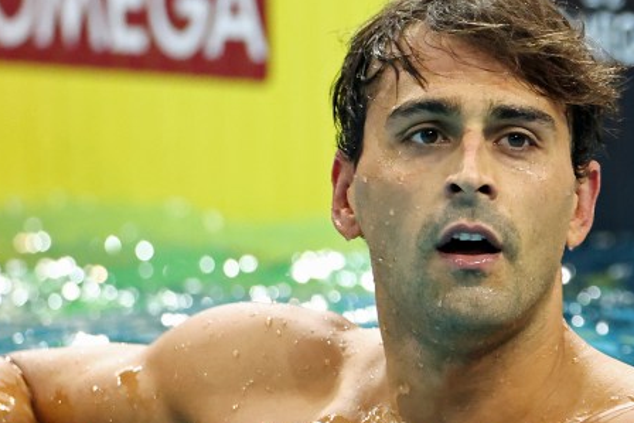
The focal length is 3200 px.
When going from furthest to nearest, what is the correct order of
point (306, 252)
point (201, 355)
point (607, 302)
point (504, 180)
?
point (306, 252), point (607, 302), point (201, 355), point (504, 180)

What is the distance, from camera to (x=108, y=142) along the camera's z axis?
13768 millimetres

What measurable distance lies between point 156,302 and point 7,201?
2788mm

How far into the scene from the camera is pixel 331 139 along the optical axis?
14.2 meters

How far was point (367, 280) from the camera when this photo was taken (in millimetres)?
11733

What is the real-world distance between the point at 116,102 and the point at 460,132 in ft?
29.4

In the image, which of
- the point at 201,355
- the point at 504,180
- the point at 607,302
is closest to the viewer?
the point at 504,180

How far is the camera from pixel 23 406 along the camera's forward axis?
6.08 meters

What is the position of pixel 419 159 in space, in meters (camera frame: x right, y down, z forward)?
(0.16, -0.08, 4.86)

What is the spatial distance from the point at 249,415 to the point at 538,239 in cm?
109

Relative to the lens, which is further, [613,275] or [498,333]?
[613,275]

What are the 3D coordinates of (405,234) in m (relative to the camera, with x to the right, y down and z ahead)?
(0.13, 0.03, 4.81)

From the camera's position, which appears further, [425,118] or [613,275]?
[613,275]

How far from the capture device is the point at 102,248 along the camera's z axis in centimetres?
1259

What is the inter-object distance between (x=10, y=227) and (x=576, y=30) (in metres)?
8.01

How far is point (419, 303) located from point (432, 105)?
0.31m

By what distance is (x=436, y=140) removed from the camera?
4.88 metres

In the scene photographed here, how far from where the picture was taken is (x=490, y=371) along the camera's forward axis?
500cm

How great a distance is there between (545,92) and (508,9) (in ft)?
0.73

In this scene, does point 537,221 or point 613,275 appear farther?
point 613,275

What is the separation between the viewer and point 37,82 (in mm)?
13574

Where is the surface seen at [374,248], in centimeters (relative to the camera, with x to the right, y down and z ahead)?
(9, 6, 500)

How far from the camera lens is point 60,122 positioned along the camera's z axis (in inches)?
540
